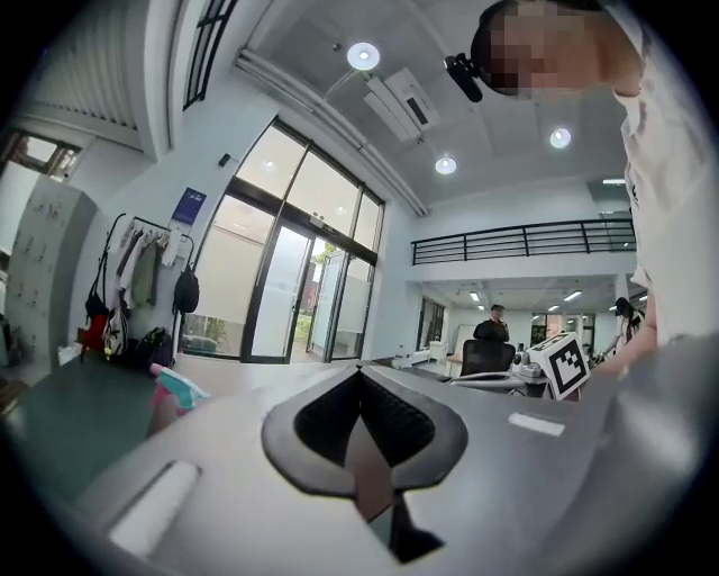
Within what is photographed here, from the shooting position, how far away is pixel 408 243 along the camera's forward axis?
4877 mm

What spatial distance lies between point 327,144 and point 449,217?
3.75 m

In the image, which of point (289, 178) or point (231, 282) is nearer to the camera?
point (231, 282)

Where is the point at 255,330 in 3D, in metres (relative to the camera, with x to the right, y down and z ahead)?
(-1.575, 0.672, 2.296)

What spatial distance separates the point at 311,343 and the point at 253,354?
143.6 centimetres

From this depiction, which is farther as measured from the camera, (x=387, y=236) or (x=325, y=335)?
(x=387, y=236)

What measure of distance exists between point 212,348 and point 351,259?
9.751ft

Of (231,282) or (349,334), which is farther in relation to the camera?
(349,334)

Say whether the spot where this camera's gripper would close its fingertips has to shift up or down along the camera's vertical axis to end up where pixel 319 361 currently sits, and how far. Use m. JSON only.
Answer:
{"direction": "down", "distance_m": 1.464}

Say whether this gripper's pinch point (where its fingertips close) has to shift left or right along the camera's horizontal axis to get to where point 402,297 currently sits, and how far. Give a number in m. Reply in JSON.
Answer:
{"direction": "right", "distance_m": 1.167}

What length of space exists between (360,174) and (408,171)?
163.7cm

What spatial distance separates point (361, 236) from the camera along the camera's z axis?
398.2cm

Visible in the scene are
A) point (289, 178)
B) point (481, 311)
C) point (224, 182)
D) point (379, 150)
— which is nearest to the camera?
point (224, 182)

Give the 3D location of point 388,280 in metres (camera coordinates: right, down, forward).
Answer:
(0.688, -0.123, 4.146)

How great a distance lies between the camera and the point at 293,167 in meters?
2.67

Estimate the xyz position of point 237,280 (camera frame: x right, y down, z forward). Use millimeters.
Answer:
(-1747, -71, 2130)

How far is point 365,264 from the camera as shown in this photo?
4039mm

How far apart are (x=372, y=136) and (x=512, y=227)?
4.16m

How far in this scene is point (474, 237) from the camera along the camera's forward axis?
3.84 m

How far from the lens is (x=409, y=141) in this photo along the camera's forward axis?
3544 mm

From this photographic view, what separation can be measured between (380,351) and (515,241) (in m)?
4.16

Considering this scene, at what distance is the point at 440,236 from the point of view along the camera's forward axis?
4.48 metres

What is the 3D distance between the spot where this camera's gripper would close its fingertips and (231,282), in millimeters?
2670

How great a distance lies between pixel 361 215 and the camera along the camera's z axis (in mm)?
3983

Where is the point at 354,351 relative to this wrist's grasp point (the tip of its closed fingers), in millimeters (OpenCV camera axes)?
(-140, 1473, 3683)

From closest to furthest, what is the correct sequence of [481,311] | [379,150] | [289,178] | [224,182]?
1. [224,182]
2. [289,178]
3. [379,150]
4. [481,311]

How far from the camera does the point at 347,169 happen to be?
3.60 meters
